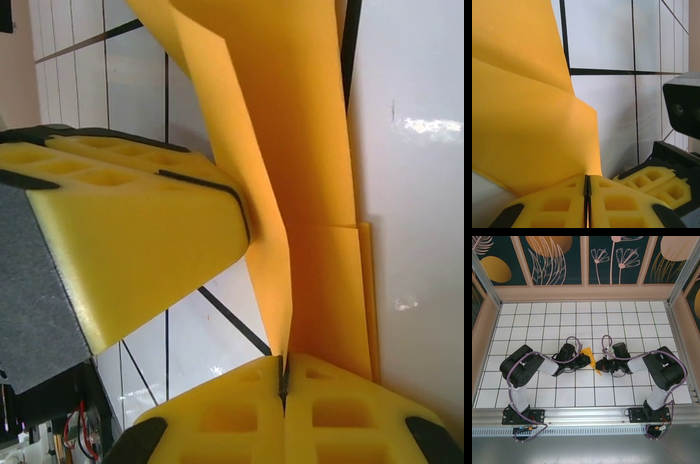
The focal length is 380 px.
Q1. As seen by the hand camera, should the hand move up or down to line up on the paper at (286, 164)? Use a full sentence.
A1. Judging by the wrist camera, the tool tip reaches alignment with the paper at (286, 164) by moving up.

